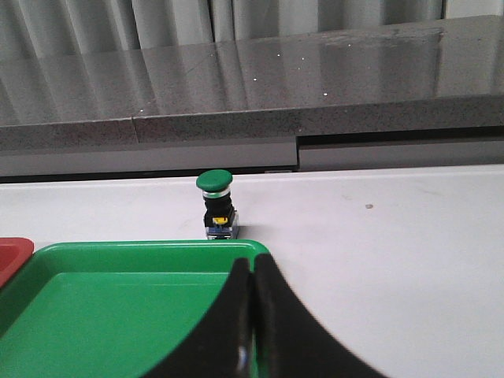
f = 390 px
- If the robot was trying to centre the green tray located at (90,309), did its aim overshoot to the left?
= no
- Suppose the picture is rotated 270 degrees clockwise. Is the green tray located at (90,309) then in the bottom or top half?
= bottom
